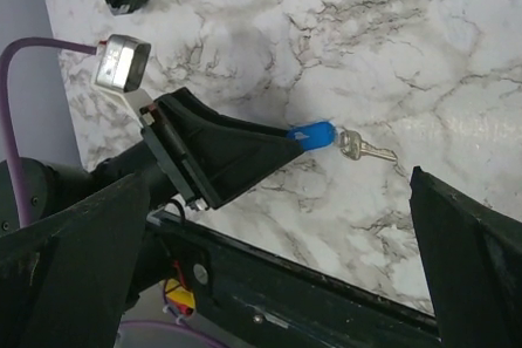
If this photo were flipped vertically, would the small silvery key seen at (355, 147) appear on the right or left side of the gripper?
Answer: Right
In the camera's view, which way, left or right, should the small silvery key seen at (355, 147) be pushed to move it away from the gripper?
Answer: Right
